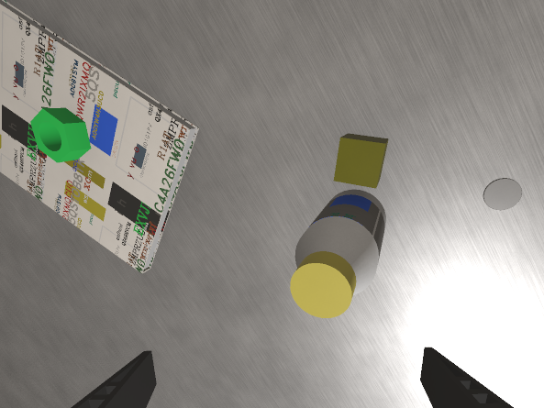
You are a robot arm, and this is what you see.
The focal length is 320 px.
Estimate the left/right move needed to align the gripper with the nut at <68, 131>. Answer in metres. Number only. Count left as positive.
+0.181
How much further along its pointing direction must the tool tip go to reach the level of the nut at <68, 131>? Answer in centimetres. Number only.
18.9
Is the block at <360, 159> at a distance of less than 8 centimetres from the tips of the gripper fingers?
No.
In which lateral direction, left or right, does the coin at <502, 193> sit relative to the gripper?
right
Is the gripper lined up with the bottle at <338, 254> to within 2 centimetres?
No.
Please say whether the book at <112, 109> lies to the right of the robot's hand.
No.
